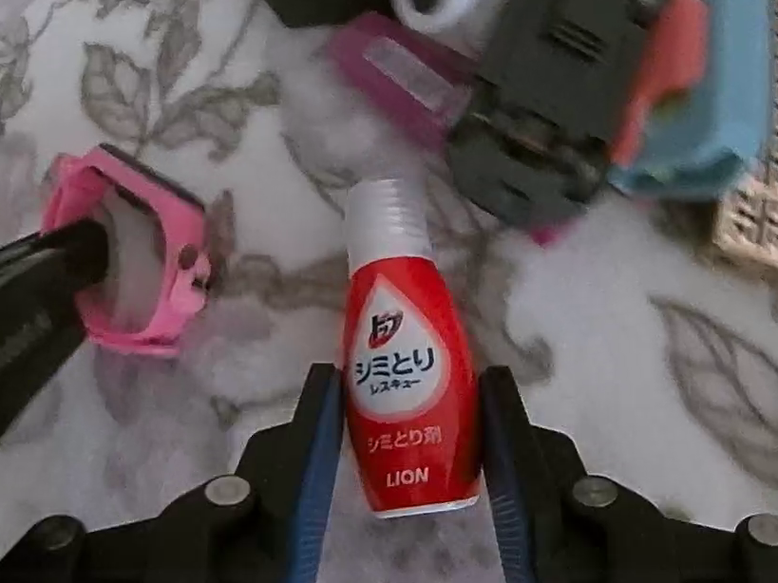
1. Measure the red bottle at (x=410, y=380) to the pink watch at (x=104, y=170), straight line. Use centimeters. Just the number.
10.4
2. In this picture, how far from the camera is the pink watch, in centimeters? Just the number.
14.7
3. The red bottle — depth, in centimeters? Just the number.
10.5
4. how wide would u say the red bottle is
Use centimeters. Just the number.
2.5
